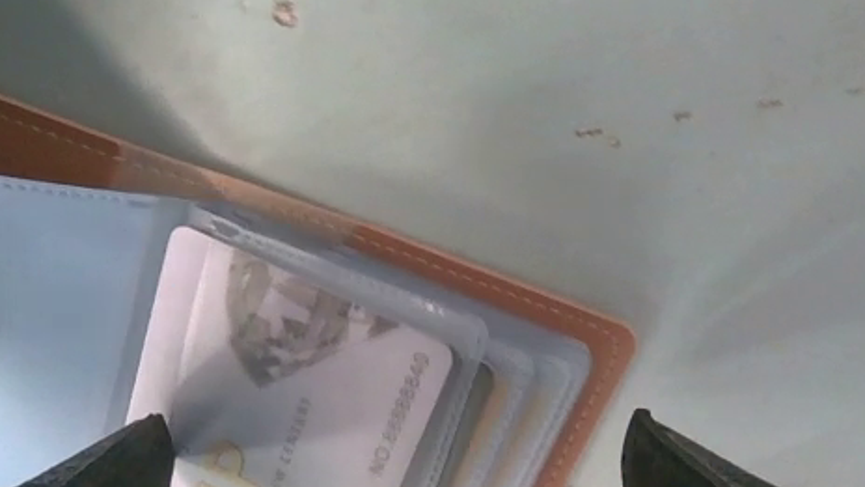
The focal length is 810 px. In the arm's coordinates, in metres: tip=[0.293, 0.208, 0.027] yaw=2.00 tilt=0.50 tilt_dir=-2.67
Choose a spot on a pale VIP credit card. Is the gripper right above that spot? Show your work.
Pale VIP credit card: pixel (293, 381)
Spot straight below the gripper: (393, 434)
Offset right in the picture ≈ -0.018 m
Offset up in the picture ≈ 0.011 m
Picture right, in the arm's axes = (cos(yaw), sin(yaw)) = (cos(2.00), sin(2.00)) = (-0.416, 0.909)
Picture up, in the arm's axes = (-sin(yaw), cos(yaw)) = (-0.909, -0.416)
Move = offset right × picture right + offset up × picture up = -0.018 × (-0.416, 0.909) + 0.011 × (-0.909, -0.416) = (-0.003, -0.021) m
Target = tip + move = (0.293, 0.208) + (-0.003, -0.021) = (0.290, 0.187) m
Distance to move = √((-0.003)² + (-0.021)²) = 0.021 m
Lined up (within 0.02 m)? 0.021 ≥ 0.02, so no
